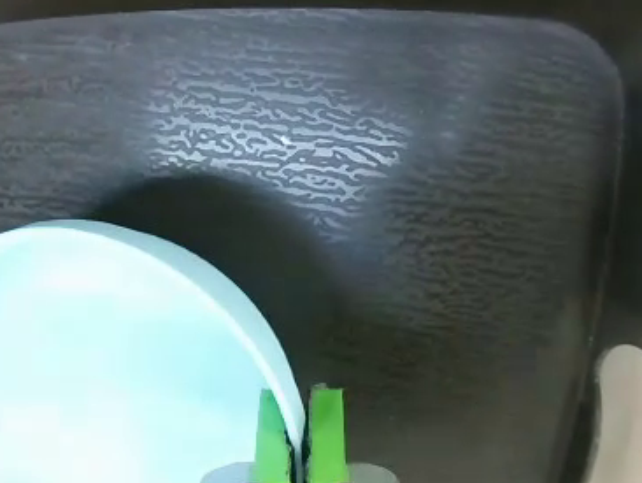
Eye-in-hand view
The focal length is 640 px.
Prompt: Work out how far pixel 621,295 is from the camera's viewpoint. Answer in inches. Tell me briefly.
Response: Its depth is about 6 inches.

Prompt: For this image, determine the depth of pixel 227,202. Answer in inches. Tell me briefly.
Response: Estimated at 7 inches.

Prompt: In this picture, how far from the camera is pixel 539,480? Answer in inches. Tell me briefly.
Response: Approximately 7 inches.

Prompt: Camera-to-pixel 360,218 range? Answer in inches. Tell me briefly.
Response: That's 7 inches.

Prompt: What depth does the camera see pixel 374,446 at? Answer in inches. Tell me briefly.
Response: About 8 inches from the camera.

